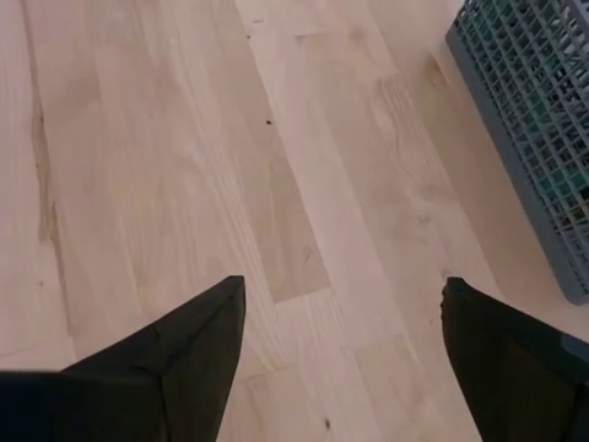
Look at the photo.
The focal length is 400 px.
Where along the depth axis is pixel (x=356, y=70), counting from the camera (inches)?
15.5

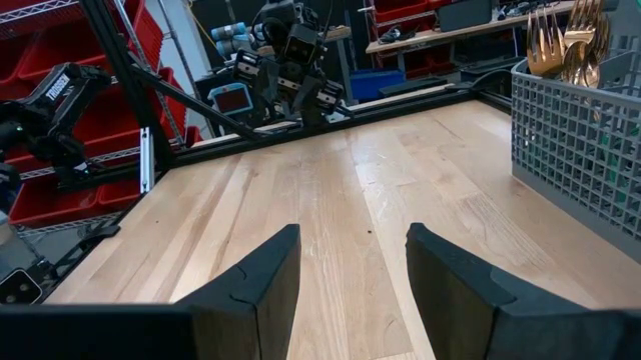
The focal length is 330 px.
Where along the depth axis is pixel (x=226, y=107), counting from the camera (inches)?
119.9

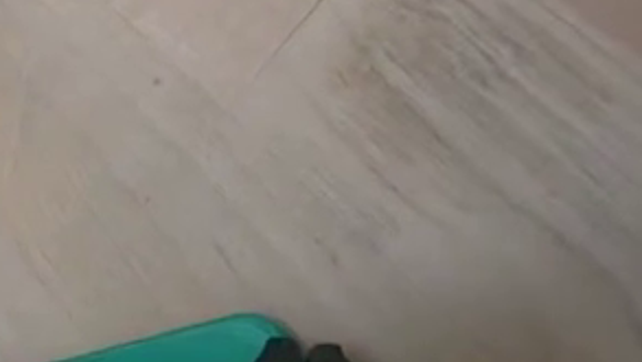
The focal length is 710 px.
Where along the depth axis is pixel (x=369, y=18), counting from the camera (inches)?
4.4

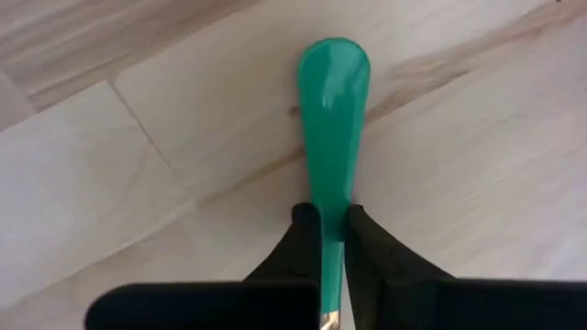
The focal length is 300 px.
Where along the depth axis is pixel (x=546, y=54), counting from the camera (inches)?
3.8

